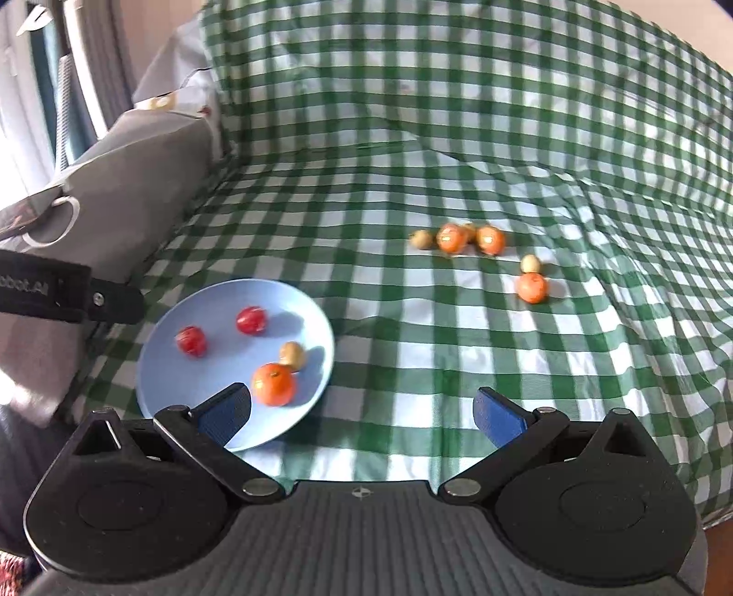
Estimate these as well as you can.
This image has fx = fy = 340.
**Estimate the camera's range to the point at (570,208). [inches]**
Estimated at 19.0 in.

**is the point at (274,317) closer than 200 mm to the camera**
No

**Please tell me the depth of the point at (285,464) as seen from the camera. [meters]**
Roughly 0.253 m from the viewpoint.

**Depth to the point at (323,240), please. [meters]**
Estimated at 0.451 m.

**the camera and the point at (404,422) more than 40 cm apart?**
No

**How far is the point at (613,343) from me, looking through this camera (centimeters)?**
30.8 cm.

